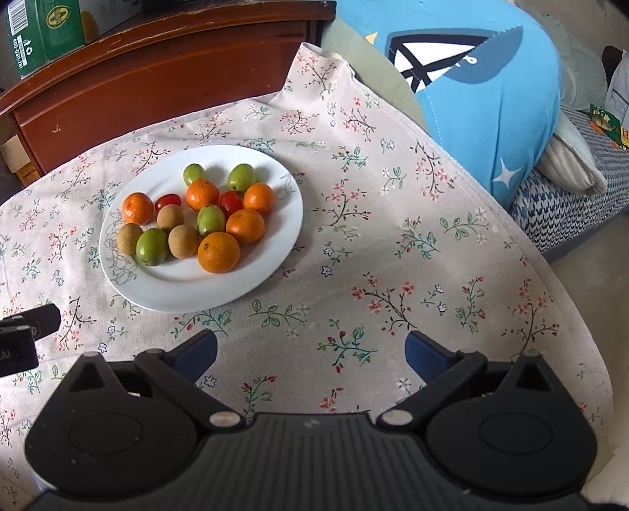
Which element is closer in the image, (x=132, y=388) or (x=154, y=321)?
(x=132, y=388)

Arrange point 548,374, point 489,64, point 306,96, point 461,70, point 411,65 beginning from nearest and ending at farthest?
point 548,374, point 489,64, point 461,70, point 411,65, point 306,96

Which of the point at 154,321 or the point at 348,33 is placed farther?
the point at 348,33

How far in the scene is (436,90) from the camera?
19.2cm

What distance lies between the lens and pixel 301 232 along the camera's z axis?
269mm

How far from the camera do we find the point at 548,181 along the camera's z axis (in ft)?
0.949

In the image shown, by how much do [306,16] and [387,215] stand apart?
0.924ft

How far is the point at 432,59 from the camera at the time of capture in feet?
0.596

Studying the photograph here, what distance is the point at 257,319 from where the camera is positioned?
0.224 meters

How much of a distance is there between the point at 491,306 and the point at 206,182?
0.288 m

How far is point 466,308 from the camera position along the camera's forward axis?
0.773ft

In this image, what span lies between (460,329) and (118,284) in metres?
0.297

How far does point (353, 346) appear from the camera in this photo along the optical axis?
0.215 meters

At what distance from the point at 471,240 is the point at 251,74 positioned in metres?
0.349

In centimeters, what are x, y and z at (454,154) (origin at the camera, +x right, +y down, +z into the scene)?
(11.6, -8.8, 20.3)

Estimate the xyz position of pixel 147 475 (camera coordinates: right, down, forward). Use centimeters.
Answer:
(-2.9, 3.7, 3.5)

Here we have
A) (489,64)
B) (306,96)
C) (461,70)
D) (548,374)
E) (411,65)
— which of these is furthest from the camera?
(306,96)

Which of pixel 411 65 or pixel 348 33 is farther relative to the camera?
pixel 348 33

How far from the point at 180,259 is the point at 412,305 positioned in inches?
8.12

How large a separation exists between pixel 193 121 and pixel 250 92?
0.092m

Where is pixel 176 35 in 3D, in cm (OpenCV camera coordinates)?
(-15.8, -26.9, 23.7)

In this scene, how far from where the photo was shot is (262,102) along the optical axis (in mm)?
375

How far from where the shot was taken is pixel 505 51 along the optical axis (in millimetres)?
122
